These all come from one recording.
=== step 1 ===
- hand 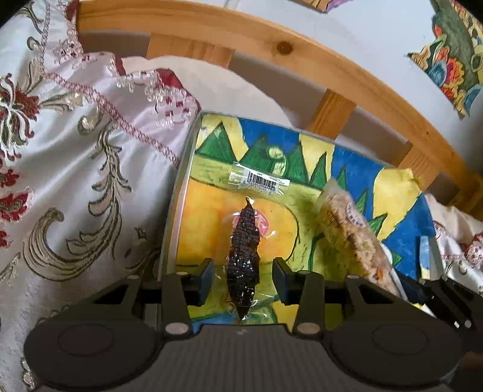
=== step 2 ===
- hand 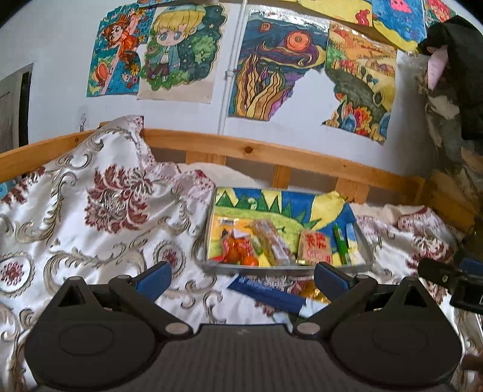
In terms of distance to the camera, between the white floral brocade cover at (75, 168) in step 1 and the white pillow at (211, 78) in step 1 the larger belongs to the white pillow.
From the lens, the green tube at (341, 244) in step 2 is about 18.3 inches away.
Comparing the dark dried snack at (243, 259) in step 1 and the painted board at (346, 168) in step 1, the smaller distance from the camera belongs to the dark dried snack.
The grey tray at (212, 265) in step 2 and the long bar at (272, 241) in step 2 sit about 5.0 inches from each other.
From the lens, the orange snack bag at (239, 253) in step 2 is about 16.1 inches away.
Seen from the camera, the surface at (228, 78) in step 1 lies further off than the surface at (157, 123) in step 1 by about 1.7 inches.
